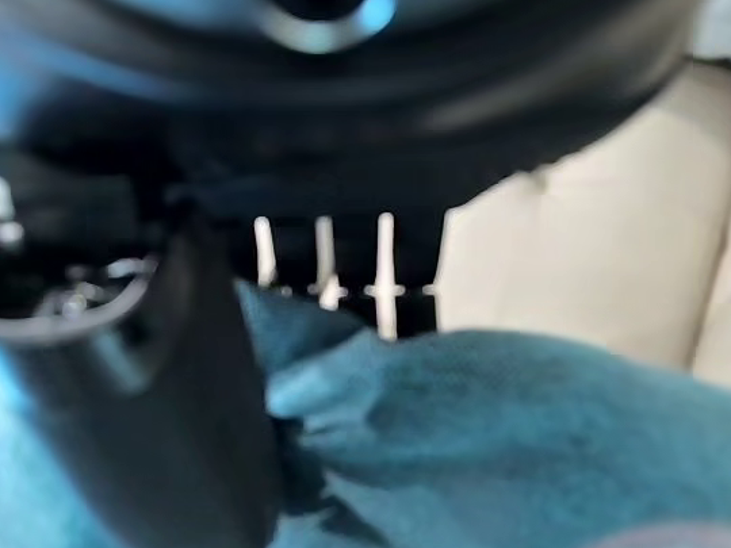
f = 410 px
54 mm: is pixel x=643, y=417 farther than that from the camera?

yes

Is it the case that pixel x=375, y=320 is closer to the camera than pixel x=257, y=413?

no

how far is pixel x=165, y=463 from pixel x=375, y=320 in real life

about 76 mm

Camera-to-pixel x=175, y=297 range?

about 60 mm

